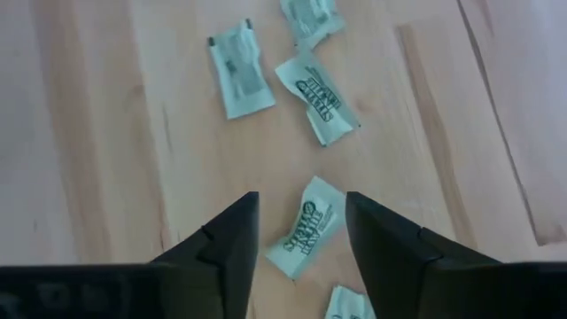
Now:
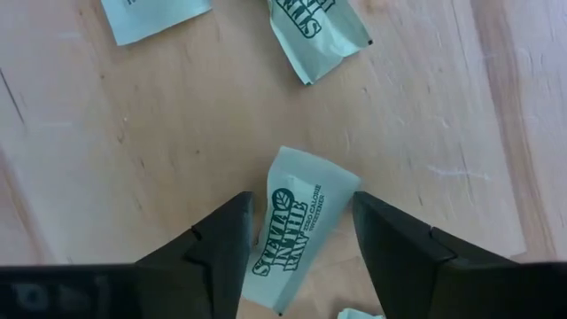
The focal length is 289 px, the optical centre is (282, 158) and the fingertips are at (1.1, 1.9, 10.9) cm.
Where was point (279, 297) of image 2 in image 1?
[295, 270]
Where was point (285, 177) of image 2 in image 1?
[313, 196]
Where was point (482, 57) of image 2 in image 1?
[426, 139]
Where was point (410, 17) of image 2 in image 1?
[383, 114]
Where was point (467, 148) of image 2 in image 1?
[420, 190]
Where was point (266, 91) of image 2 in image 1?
[301, 148]
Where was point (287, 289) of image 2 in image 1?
[301, 265]
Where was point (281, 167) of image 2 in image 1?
[311, 189]
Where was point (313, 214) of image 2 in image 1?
[325, 221]
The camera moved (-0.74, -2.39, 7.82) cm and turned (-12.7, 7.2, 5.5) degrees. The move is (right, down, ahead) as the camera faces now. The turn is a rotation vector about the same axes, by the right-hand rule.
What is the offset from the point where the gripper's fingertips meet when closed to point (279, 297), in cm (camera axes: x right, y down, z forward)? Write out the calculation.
Match in image 1: (295, 270)
Lens distortion: small
Corrected for the turn = (295, 270) rotated by (12.7, -7.2, -5.5) degrees = (266, 201)
Disparity in y = 201 - 297 = -96 px
Pixels from centre = 201 - 158 = 43 px
Depth = (focal length · move down - pixels from centre · move ahead) / disparity = (289 · (-2.39) - 43 · 7.82) / (-96) = (-690.71 - 336.26) / (-96) = -1026.97 / (-96) = 10.7 cm
Right of the camera = (x - centre x) · depth / focal length = (279 - 282) · 10.7 / 289 = -0.1 cm
Down from the camera = (y - centre y) · depth / focal length = (297 - 158) · 10.7 / 289 = 5.1 cm
From the fingertips = (right, down, depth) - fingertips = (-0.1, 5.1, 10.7) - (1.1, 1.9, 10.9) = (-1.2, 3.2, -0.2) cm
Between the fingers? no
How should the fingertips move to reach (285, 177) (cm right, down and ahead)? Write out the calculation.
Match in image 1: (313, 196)
Lens distortion: small
Corrected for the turn = (313, 196) rotated by (12.7, -7.2, -5.5) degrees = (277, 130)
Disparity in y = 130 - 177 = -47 px
Pixels from centre = 130 - 158 = -28 px
Depth = (focal length · move down - pixels from centre · move ahead) / disparity = (289 · (-2.39) - (-28) · 7.82) / (-47) = (-690.71 - (-218.96)) / (-47) = -471.75 / (-47) = 10.0 cm
Right of the camera = (x - centre x) · depth / focal length = (285 - 282) · 10.0 / 289 = 0.1 cm
Down from the camera = (y - centre y) · depth / focal length = (177 - 158) · 10.0 / 289 = 0.7 cm
From the fingertips = (right, down, depth) - fingertips = (0.1, 0.7, 10.0) - (1.1, 1.9, 10.9) = (-1.0, -1.2, -0.9) cm
Between the fingers? maybe
